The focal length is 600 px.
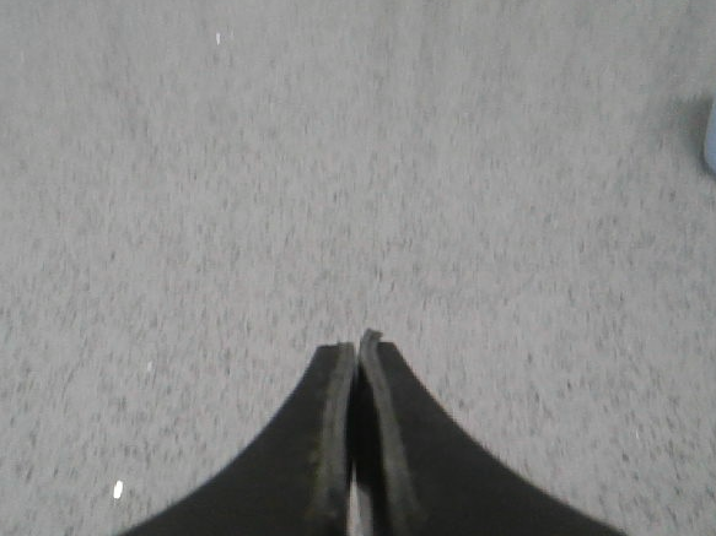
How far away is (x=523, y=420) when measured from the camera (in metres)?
0.264

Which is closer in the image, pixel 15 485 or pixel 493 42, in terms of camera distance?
pixel 15 485

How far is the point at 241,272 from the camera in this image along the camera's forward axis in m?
0.318

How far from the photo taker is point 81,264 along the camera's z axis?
32.3 cm

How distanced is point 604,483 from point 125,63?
0.417 meters

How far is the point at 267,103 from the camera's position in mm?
416

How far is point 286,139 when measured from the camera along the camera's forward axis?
390 millimetres

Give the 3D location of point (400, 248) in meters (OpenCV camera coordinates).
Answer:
(0.023, -0.011, 0.328)

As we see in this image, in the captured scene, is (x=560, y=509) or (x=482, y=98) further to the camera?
(x=482, y=98)

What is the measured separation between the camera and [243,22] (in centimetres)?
48.7

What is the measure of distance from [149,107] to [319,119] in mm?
120

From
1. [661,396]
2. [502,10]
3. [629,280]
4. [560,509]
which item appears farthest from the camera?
[502,10]

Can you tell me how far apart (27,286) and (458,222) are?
232 millimetres

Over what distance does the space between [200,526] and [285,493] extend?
0.40 inches

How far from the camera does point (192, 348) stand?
0.947 feet

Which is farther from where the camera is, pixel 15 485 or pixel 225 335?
pixel 225 335

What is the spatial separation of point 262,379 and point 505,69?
0.974 feet

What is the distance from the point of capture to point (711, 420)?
26.4cm

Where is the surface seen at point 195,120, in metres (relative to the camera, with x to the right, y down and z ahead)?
(-0.110, -0.100, 0.404)

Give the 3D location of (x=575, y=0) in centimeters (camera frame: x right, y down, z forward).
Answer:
(18.3, -22.6, 50.4)

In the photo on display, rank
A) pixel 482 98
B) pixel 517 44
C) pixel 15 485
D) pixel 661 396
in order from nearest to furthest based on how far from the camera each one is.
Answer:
pixel 15 485 < pixel 661 396 < pixel 482 98 < pixel 517 44

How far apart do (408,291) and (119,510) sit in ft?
0.526

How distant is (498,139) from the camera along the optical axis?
0.388 metres
